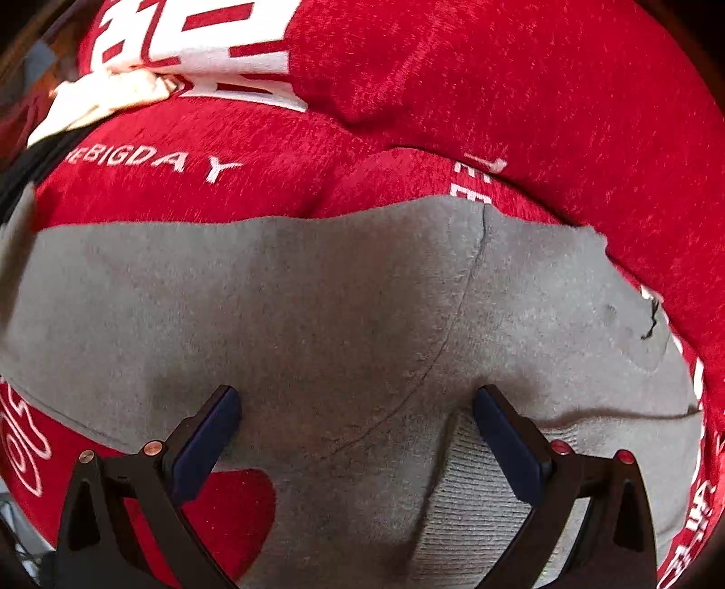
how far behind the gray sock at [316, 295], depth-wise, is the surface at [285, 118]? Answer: 2.9 inches
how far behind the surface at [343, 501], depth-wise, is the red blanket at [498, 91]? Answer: 1.1 inches
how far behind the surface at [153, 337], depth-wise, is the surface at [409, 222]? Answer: 1.4 inches
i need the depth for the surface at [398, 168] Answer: 7.7 inches
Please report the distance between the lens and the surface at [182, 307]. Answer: 4.5 inches
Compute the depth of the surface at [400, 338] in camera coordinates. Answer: 4.5 inches
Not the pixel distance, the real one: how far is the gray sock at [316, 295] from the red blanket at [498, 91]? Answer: 6.6 inches
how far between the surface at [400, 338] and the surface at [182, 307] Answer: 4.0 inches
